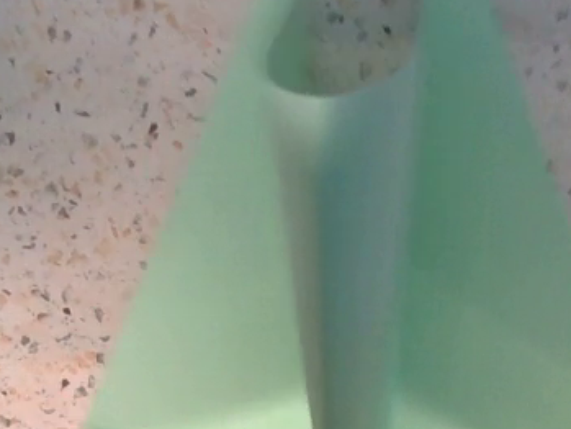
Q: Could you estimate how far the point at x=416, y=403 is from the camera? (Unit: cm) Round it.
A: 12 cm.
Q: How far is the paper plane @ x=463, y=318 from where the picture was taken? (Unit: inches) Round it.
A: 5 in.
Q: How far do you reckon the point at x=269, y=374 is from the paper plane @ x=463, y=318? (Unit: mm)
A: 41 mm.
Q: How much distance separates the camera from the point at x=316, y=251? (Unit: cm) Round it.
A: 13 cm.
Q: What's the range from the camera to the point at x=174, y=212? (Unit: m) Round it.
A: 0.13 m.
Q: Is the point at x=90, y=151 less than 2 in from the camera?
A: No.
